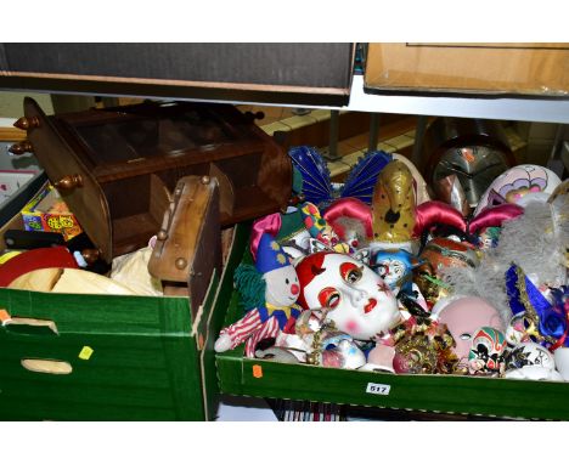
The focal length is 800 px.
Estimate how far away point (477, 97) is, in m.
1.221
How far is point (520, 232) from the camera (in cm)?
155.5
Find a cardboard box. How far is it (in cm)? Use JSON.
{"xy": [50, 214], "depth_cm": 161.1}
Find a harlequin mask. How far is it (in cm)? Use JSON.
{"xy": [347, 294], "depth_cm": 150.6}
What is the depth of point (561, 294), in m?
1.480
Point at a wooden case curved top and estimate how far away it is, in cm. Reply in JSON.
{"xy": [156, 164], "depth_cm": 143.3}
